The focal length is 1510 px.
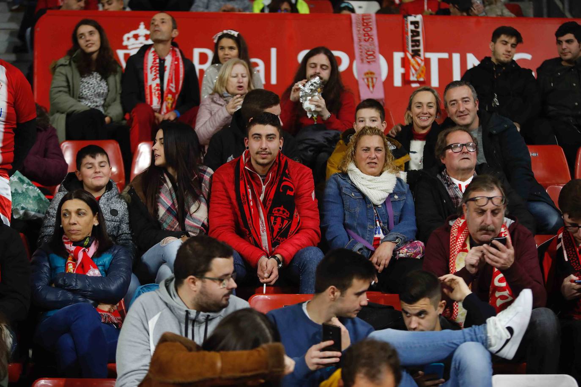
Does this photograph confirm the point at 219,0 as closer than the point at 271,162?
No

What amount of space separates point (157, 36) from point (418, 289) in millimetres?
7194

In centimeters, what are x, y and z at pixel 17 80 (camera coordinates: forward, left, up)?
(819, 147, 61)

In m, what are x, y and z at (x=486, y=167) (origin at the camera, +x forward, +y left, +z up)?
(10.62, -1.38, 0.18)

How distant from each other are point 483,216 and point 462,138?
6.68 feet

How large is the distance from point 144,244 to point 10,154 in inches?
60.8

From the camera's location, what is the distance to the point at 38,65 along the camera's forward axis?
14.8m

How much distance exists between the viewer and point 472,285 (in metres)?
7.96

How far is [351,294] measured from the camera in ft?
21.4

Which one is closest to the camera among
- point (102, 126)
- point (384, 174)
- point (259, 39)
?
point (384, 174)

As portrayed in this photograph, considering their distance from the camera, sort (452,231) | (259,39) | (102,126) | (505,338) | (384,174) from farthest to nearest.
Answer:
(259,39)
(102,126)
(384,174)
(452,231)
(505,338)

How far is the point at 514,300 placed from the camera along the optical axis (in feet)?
25.1

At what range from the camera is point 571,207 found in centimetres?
829

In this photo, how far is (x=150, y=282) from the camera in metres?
9.43

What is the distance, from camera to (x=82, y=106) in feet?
42.9

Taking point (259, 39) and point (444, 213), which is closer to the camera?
point (444, 213)

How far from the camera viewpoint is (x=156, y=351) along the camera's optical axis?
494cm

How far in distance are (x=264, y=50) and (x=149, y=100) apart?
84.1 inches

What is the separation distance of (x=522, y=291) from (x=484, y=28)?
9123mm

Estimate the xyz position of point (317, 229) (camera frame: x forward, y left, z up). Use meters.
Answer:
(9.40, -0.17, -0.22)

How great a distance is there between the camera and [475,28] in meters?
15.5

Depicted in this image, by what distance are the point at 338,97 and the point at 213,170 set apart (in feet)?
6.84

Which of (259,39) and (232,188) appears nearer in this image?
(232,188)
